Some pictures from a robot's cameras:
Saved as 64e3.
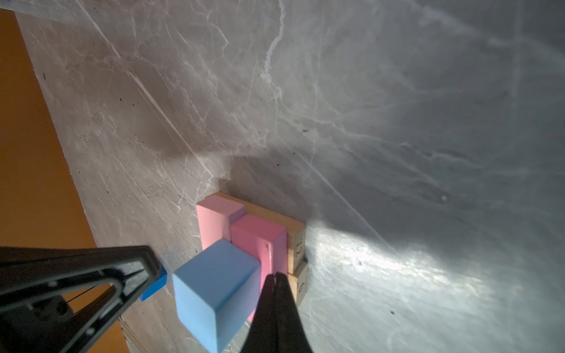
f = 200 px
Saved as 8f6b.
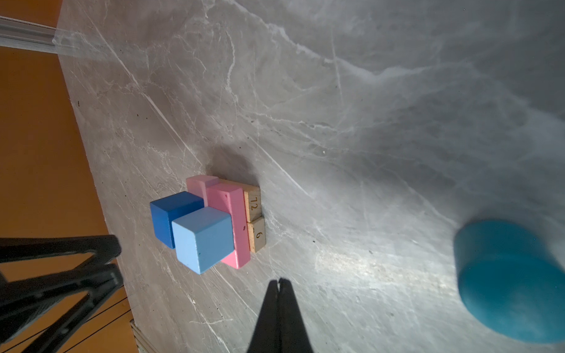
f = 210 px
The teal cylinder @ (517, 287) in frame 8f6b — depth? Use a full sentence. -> The distance from the camera to the teal cylinder @ (517, 287) in frame 8f6b is 2.8in.
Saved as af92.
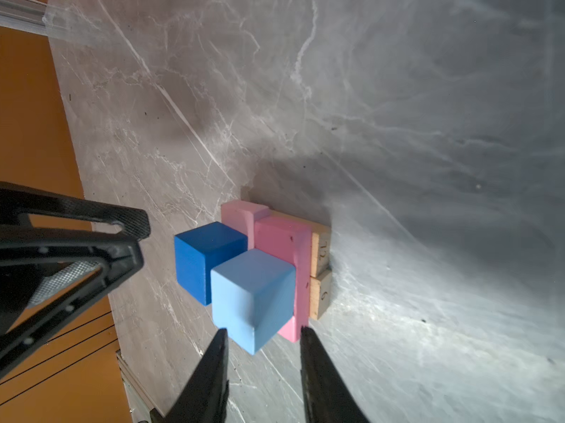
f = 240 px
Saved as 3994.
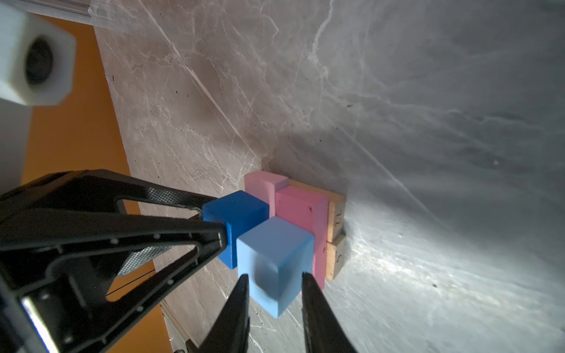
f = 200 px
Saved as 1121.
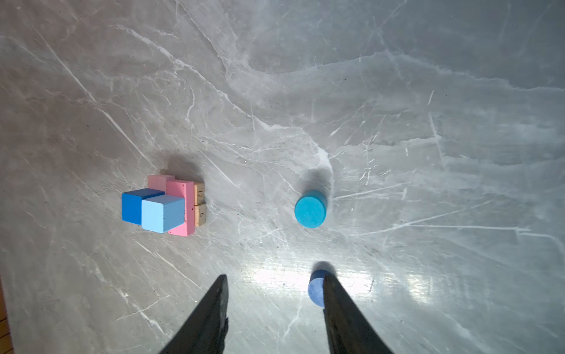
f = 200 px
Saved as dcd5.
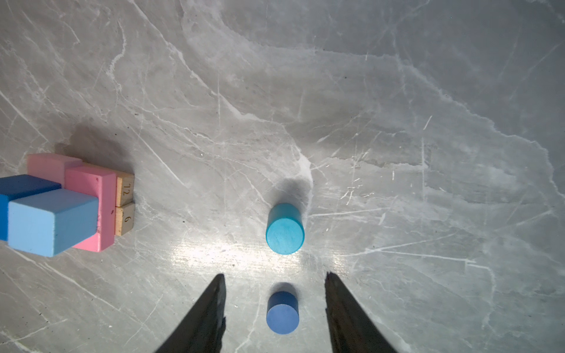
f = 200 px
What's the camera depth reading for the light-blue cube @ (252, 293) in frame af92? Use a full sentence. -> The distance from the camera to the light-blue cube @ (252, 293) in frame af92 comes out to 3.9in.
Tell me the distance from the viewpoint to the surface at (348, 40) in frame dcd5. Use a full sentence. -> From where the picture was taken, the surface at (348, 40) in frame dcd5 is about 6.1in away.
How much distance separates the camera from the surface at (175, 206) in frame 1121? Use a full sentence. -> Seen from the camera, the surface at (175, 206) in frame 1121 lies at a depth of 8.6in.
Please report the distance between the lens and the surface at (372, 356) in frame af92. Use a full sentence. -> From the lens, the surface at (372, 356) in frame af92 is about 5.5in away.
